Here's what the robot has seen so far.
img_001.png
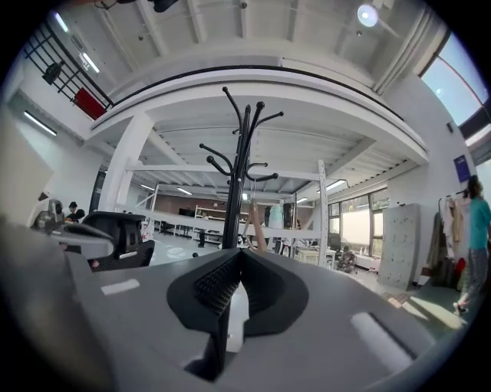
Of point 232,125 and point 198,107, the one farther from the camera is point 232,125.
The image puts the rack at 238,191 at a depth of 39 cm.
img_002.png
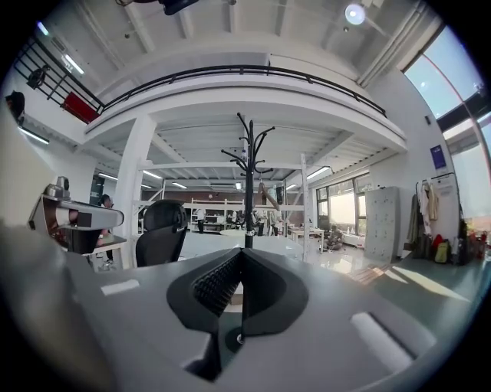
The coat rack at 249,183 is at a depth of 68 cm.
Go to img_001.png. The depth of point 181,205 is 487 cm.
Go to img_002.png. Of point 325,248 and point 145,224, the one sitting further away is point 325,248.
